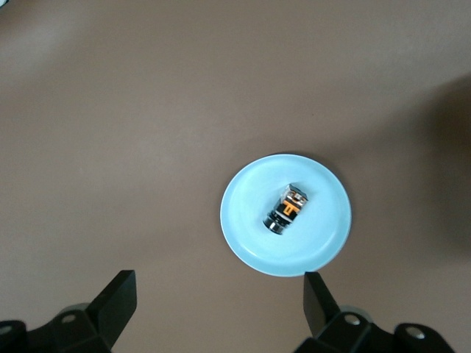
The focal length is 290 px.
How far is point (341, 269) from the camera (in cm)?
43.7
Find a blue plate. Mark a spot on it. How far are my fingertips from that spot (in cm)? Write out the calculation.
Where the fingertips would meet: pixel (219, 287), depth ≈ 16.4 cm
Blue plate: pixel (311, 242), depth ≈ 42.5 cm
Forward = object depth − fingertip depth = 42.5 − 16.4 = 26.1 cm
Right of the fingertips ≈ 12.1 cm
Down from the fingertips ≈ 3.1 cm
Straight-line distance = √(forward² + right² + down²) = √(26.1² + 12.1² + 3.1²) = 28.9 cm
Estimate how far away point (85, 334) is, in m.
0.093
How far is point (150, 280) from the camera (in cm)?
48.3
